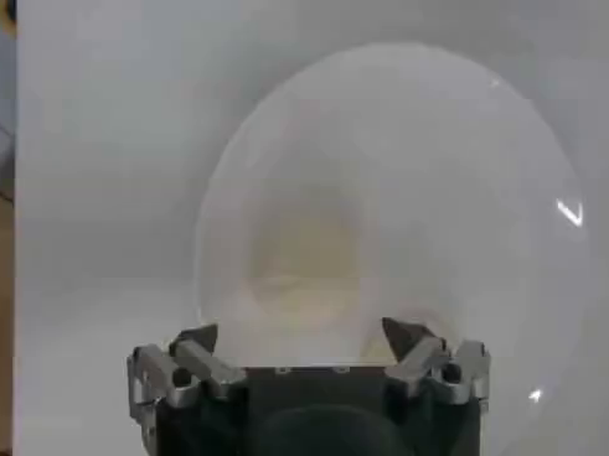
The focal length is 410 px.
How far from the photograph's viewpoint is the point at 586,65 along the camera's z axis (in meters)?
0.36

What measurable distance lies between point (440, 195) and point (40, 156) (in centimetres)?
28.5

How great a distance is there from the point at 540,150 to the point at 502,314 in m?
0.13

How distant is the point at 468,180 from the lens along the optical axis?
0.33 m

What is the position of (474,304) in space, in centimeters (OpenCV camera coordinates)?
(13.6, 6.1, 33.5)

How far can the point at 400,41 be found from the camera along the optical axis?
0.32 meters

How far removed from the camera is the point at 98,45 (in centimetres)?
26.6

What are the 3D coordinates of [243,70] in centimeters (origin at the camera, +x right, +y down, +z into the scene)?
(-4.4, -11.2, 29.2)

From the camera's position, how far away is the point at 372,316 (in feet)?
1.04

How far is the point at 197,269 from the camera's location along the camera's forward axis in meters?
0.28

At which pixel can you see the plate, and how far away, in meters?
(406, 236), 0.321 meters

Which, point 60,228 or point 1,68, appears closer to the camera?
point 60,228

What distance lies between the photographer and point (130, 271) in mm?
273

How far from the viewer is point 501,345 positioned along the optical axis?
0.34m

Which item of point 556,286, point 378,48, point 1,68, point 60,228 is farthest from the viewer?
point 1,68

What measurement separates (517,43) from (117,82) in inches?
12.28

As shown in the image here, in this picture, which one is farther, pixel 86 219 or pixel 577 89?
pixel 577 89

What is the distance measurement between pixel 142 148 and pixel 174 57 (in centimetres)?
6.6
